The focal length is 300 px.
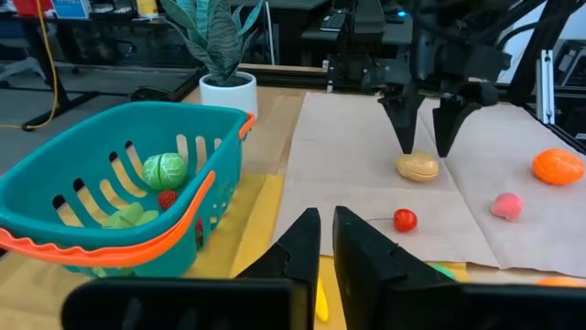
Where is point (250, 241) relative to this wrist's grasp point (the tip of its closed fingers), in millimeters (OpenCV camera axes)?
(-56, 56, 193)

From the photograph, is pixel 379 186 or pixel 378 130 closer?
pixel 379 186

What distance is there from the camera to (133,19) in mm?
1711

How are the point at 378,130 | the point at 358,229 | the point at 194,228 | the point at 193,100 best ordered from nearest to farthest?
1. the point at 358,229
2. the point at 194,228
3. the point at 378,130
4. the point at 193,100

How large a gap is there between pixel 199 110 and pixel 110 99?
2.81m

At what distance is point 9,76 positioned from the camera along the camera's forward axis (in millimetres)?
2957

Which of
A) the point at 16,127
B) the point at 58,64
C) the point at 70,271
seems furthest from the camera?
the point at 58,64

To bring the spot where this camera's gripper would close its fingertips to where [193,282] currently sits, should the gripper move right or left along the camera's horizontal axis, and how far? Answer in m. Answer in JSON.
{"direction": "left", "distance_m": 0.022}

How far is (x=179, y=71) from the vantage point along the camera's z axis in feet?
10.92

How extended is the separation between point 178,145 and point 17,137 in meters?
2.46

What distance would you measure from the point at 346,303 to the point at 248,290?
55 millimetres

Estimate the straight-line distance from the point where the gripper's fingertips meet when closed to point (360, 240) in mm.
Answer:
35

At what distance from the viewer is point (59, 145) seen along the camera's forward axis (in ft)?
0.89

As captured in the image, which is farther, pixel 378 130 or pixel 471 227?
pixel 378 130

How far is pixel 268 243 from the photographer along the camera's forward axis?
303 millimetres

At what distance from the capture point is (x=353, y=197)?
368 millimetres

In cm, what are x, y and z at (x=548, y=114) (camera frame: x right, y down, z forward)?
(48.5, -10.3, 56.3)

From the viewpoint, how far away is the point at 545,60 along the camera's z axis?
22.80 inches

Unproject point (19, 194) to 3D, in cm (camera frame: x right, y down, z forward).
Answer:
(-22.3, 2.2, 23.6)

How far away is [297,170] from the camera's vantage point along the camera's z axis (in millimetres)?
416

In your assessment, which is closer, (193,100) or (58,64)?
(193,100)

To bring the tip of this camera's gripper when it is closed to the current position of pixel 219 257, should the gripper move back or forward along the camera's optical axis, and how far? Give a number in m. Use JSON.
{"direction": "forward", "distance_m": 0.178}

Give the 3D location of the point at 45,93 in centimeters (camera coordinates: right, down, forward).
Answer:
(-233.4, -69.7, 273.1)

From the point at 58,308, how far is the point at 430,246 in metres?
0.34

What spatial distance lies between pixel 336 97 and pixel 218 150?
1.415 ft

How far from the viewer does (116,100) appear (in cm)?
262.7

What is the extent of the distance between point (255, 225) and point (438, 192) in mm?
235
